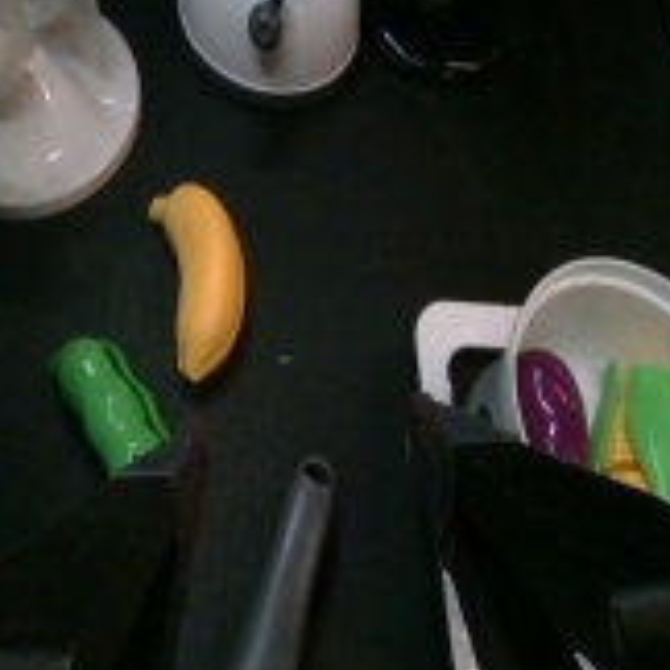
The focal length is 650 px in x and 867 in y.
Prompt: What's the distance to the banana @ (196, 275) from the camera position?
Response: 29.5 centimeters

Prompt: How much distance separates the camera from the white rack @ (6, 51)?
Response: 28.9 centimeters

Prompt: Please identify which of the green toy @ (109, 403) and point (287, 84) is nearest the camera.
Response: the green toy @ (109, 403)

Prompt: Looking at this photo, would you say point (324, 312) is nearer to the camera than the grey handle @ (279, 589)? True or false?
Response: false

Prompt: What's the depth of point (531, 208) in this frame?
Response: 39.2 centimeters

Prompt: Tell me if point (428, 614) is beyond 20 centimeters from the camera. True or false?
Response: true

